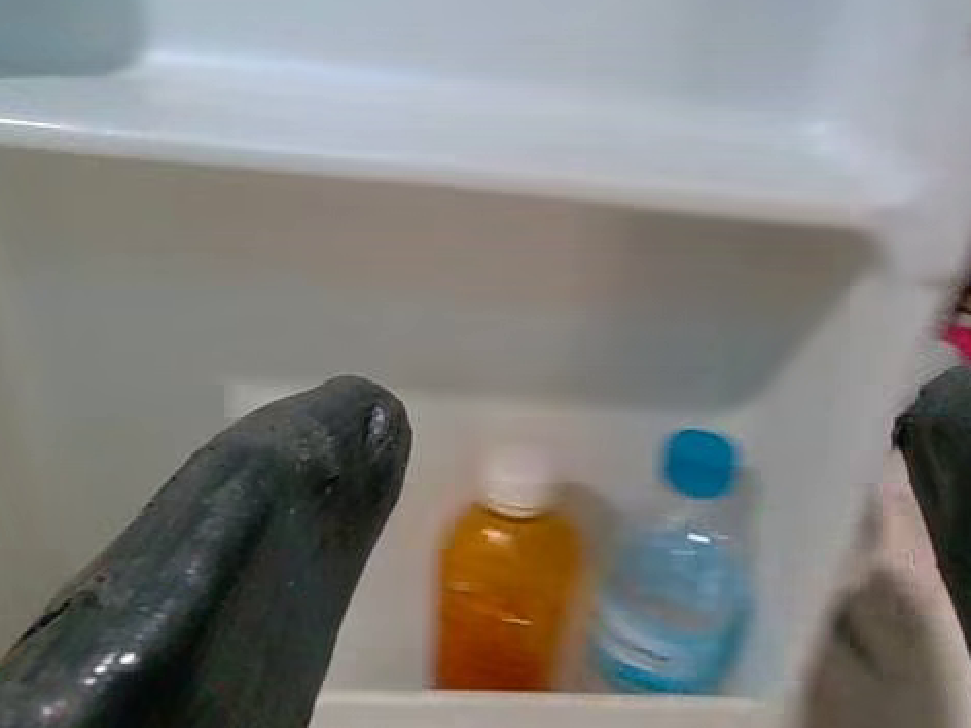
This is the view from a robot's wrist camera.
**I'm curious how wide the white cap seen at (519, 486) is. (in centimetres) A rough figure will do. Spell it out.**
Three centimetres.

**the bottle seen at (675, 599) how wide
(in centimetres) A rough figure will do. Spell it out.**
Five centimetres.

